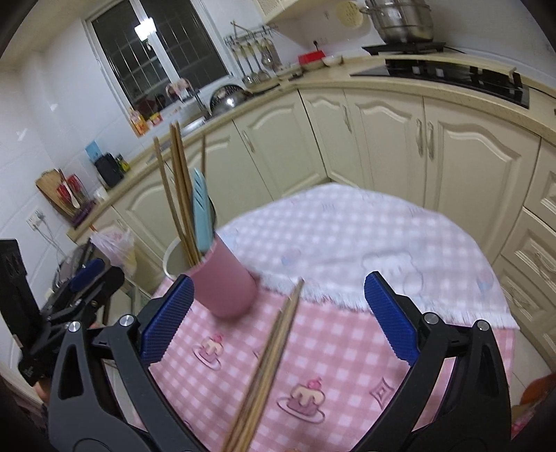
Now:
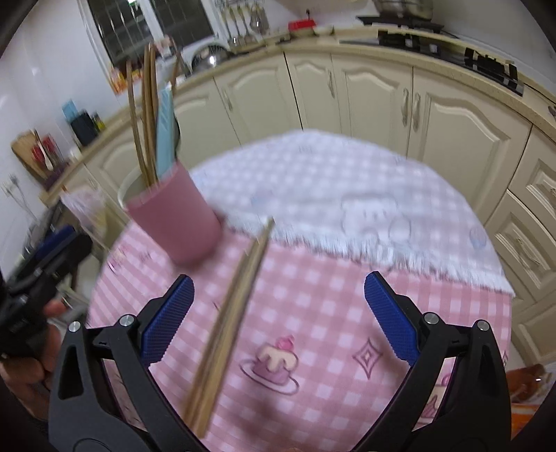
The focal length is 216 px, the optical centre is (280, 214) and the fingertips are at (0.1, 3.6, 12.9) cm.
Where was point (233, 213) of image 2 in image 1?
[267, 274]
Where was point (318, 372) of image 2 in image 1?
[341, 405]
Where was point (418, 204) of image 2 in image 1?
[431, 256]
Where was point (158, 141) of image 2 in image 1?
[196, 219]
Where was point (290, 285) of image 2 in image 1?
[318, 337]
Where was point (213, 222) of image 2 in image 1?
[249, 282]
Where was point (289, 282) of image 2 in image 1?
[318, 334]
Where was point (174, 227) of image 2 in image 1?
[217, 293]
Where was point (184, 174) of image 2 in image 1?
[222, 247]
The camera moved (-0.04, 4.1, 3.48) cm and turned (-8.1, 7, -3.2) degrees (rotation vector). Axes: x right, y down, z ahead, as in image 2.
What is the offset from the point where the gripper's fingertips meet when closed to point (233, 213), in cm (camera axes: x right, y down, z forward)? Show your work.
Match in image 1: (267, 274)
Lens distortion: too large to triangulate
Depth by eye ~ 27.0 cm
Right of the camera = (x - centre x) * depth / focal length = (233 - 280) * 27.0 / 216 = -5.9 cm
Down from the camera = (y - centre y) * depth / focal length = (213 - 214) * 27.0 / 216 = -0.1 cm
From the fingertips = (right, down, depth) - fingertips = (-5.9, -0.1, 27.0) - (0.1, 3.6, 12.9) = (-6.0, -3.7, 14.1) cm
Between the fingers? no
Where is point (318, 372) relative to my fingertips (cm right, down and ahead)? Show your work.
Match in image 1: (341, 405)
Lens distortion: too large to triangulate
Depth by eye ~ 13.8 cm
Right of the camera ~ 3.1 cm
Down from the camera ~ 12.9 cm
From the fingertips = (right, down, depth) - fingertips = (3.1, 12.9, 13.8) - (0.1, 3.6, 12.9) = (3.0, 9.3, 0.9) cm
Between the fingers? no
